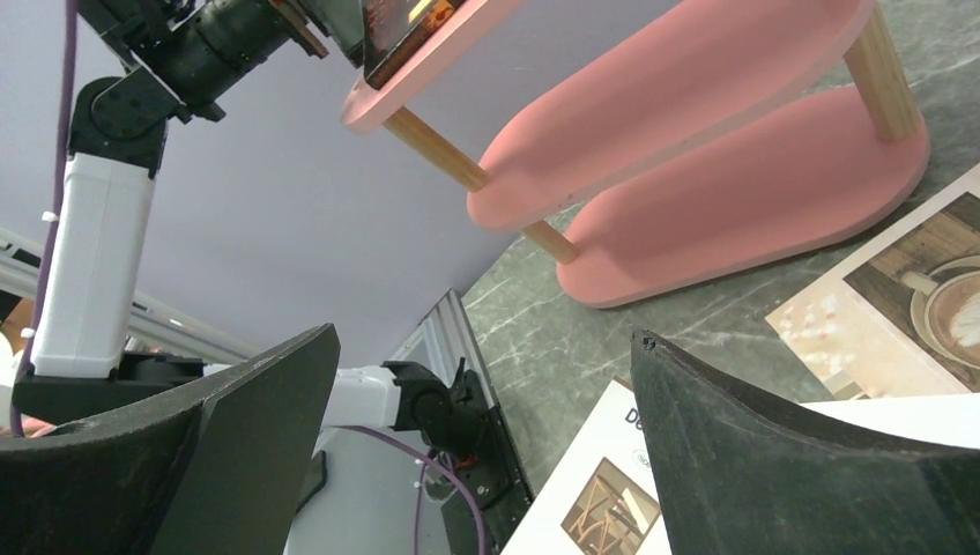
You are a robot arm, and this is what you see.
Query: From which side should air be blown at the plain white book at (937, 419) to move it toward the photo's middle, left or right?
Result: Right.
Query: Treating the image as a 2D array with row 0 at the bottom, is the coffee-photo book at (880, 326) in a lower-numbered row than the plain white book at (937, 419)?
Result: No.
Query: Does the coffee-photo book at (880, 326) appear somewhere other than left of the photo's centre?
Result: Yes.
